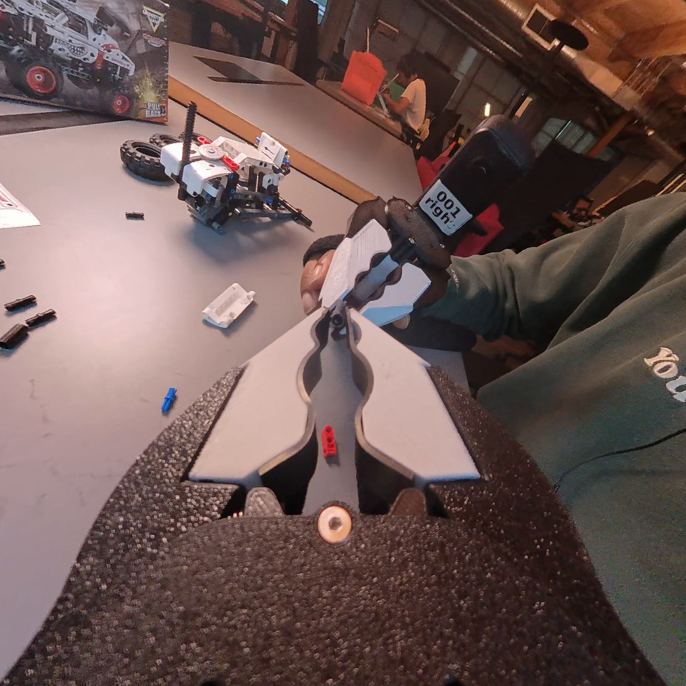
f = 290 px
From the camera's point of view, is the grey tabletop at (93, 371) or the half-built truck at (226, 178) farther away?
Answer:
half-built truck
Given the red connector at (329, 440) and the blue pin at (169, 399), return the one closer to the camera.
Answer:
blue pin
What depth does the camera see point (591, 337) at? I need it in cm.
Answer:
26.3
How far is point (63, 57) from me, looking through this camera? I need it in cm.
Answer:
34.5
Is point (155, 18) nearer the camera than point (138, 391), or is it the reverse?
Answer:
point (138, 391)
